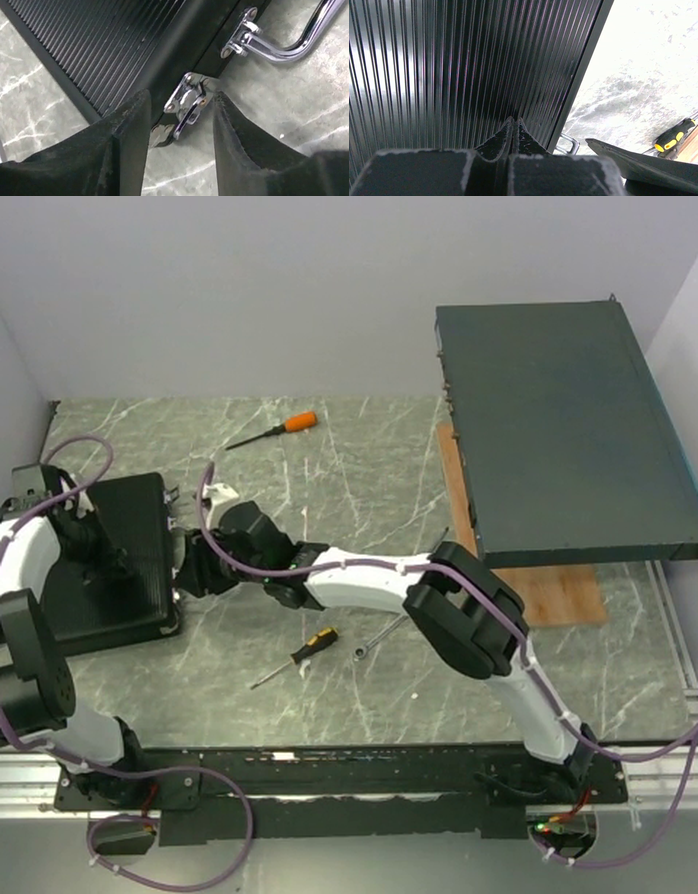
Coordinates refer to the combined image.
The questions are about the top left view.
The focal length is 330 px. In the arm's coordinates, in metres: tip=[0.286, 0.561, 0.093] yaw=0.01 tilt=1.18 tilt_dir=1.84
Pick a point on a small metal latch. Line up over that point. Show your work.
Small metal latch: pixel (188, 99)
Going straight down, the gripper lands at: (247, 108)
Offset right in the picture ≈ -0.023 m
Offset up in the picture ≈ 0.004 m
Picture right, in the arm's axes = (cos(yaw), sin(yaw)) = (cos(0.01), sin(0.01)) = (1.000, 0.010)
Picture up, in the arm's axes = (-sin(yaw), cos(yaw)) = (-0.010, 1.000)
Move = offset right · picture right + offset up · picture up = -0.023 · (1.000, 0.010) + 0.004 · (-0.010, 1.000) = (-0.023, 0.004) m
New position = tip + move = (0.286, 0.561) + (-0.023, 0.004) = (0.263, 0.565) m
Length of the move = √((-0.023)² + 0.004²) = 0.023 m
Already lined up (within 0.02 m)? 0.023 ≥ 0.02, so no
